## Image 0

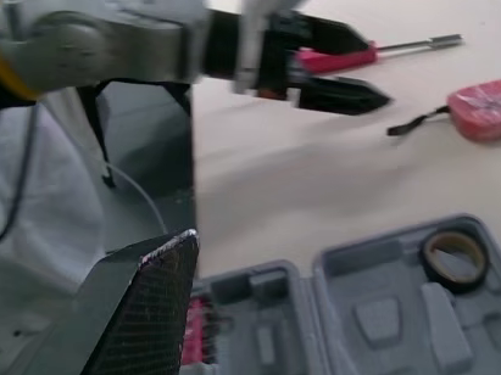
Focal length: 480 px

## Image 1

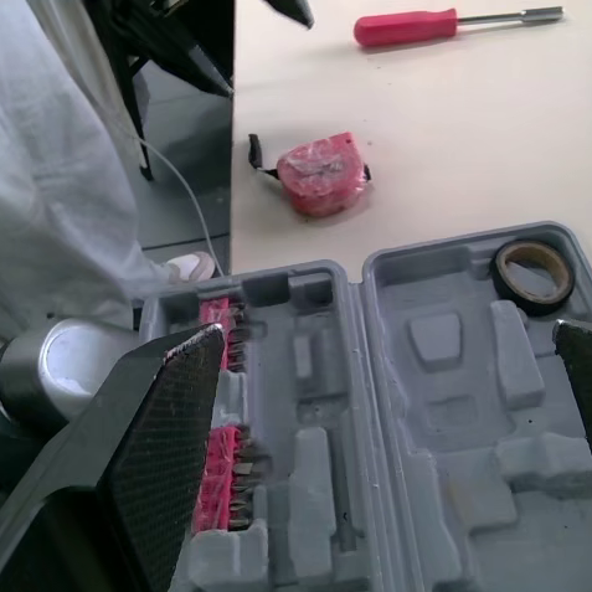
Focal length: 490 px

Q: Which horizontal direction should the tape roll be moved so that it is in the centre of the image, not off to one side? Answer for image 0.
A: left
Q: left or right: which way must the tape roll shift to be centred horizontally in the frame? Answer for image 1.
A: left
